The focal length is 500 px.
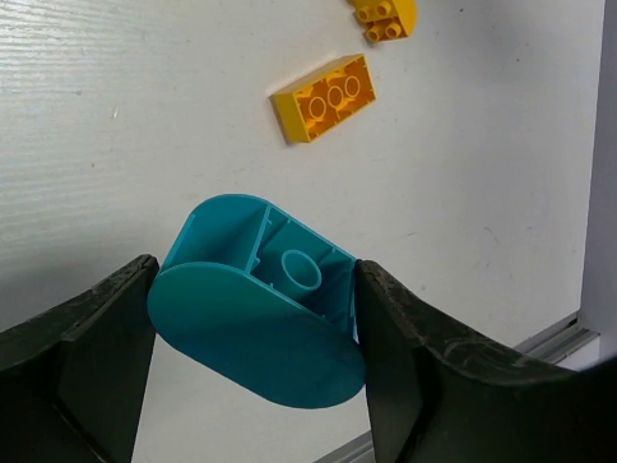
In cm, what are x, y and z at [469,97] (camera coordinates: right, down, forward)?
(13.9, -11.6, 43.6)

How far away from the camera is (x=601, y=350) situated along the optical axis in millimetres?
714

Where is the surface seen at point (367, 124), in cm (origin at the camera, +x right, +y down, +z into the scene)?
(4.2, -7.6, 35.7)

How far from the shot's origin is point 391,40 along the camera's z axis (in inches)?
14.20

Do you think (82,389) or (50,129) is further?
(50,129)

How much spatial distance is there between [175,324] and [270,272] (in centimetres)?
2.9

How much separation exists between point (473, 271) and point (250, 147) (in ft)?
0.92

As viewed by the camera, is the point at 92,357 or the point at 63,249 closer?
the point at 92,357

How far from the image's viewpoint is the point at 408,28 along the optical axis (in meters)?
0.32

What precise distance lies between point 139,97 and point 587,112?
545mm

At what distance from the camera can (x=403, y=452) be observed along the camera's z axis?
0.10 meters

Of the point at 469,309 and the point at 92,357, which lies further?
the point at 469,309

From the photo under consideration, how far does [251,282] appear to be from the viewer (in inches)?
4.72

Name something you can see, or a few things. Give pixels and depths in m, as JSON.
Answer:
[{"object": "cyan lego", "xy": [259, 305], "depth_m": 0.124}]

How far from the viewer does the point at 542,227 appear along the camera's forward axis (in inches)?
22.27

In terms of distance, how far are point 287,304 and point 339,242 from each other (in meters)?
0.24

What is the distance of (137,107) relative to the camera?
0.24 m

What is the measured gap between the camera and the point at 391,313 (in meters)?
0.10
